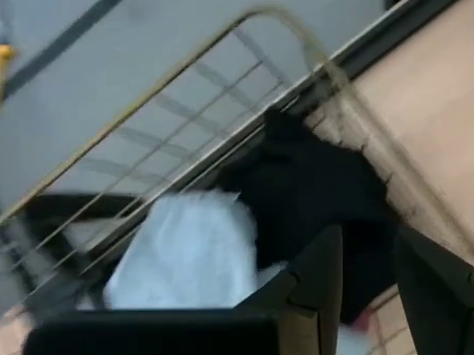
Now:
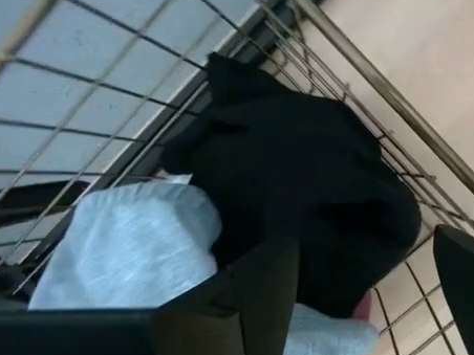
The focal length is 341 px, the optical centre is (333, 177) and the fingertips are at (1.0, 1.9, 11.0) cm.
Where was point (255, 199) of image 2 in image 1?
[287, 215]
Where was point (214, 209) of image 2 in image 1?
[254, 219]
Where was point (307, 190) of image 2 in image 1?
[326, 212]
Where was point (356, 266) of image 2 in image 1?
[356, 280]
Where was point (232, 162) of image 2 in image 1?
[274, 185]
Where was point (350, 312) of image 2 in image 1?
[351, 322]
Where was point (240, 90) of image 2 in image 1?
[288, 133]
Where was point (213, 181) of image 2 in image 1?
[256, 197]
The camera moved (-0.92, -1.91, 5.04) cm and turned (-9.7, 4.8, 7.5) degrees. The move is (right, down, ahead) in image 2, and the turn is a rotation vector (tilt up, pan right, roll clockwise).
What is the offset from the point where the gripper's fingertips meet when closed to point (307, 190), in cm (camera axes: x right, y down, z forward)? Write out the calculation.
In image 1: (326, 212)
Lens distortion: small
Without the rotation = (326, 212) rotated by (9.7, -4.8, -7.5) degrees = (298, 157)
Parallax in y = 157 - 190 = -33 px
Pixels from centre = 157 - 177 = -20 px
Depth = (focal length * move down - pixels from centre * move ahead) / parallax = (341 * (-1.91) - (-20) * 5.04) / (-33) = (-651.31 - (-100.8)) / (-33) = -550.51 / (-33) = 16.7 cm
Right of the camera = (x - centre x) * depth / focal length = (307 - 333) * 16.7 / 341 = -1.3 cm
Down from the camera = (y - centre y) * depth / focal length = (190 - 177) * 16.7 / 341 = 0.6 cm
From the fingertips = (right, down, depth) - fingertips = (-1.3, 0.6, 16.7) - (1.0, 1.9, 11.0) = (-2.3, -1.3, 5.7) cm
Is that point where the fingertips would close? no
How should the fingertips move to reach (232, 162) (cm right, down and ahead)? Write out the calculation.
In image 1: (274, 185)
Lens distortion: small
Without the rotation = (274, 185) rotated by (9.7, -4.8, -7.5) degrees = (241, 136)
Parallax in y = 136 - 162 = -26 px
Pixels from centre = 136 - 177 = -41 px
Depth = (focal length * move down - pixels from centre * move ahead) / parallax = (341 * (-1.91) - (-41) * 5.04) / (-26) = (-651.31 - (-206.64)) / (-26) = -444.67 / (-26) = 17.1 cm
Right of the camera = (x - centre x) * depth / focal length = (232 - 333) * 17.1 / 341 = -5.1 cm
Down from the camera = (y - centre y) * depth / focal length = (162 - 177) * 17.1 / 341 = -0.8 cm
From the fingertips = (right, down, depth) - fingertips = (-5.1, -0.8, 17.1) - (1.0, 1.9, 11.0) = (-6.1, -2.7, 6.1) cm
Is that point where the fingertips would close? no
